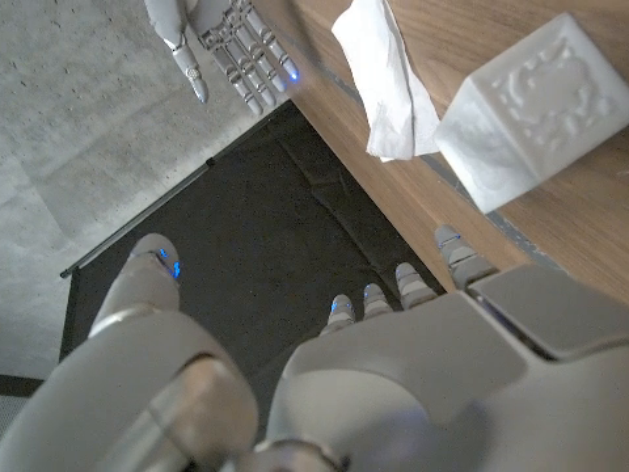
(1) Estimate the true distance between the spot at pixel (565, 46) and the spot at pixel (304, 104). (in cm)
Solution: Estimated: 67.1cm.
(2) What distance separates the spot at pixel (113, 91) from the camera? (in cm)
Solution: Maybe 78.2cm.
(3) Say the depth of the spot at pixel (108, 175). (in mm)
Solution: Depth: 898mm.
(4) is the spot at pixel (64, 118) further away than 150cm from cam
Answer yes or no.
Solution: No
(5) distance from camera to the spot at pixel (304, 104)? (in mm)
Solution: I'd estimate 740mm.
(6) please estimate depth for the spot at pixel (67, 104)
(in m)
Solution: It's roughly 0.762m from the lens.
